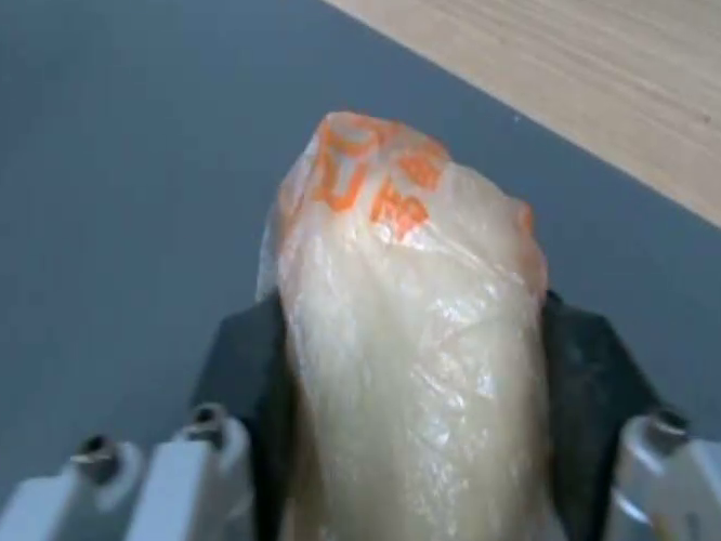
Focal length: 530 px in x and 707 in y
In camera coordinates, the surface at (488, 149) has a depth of 8 inches.
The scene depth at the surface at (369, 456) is 4 inches.
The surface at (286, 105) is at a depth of 8 inches.
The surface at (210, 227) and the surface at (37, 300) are 2 inches apart.
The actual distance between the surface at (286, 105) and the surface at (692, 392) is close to 6 inches.
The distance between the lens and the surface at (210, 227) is 7 inches.
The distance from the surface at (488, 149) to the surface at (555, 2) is 4 inches.
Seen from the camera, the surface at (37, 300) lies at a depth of 6 inches.
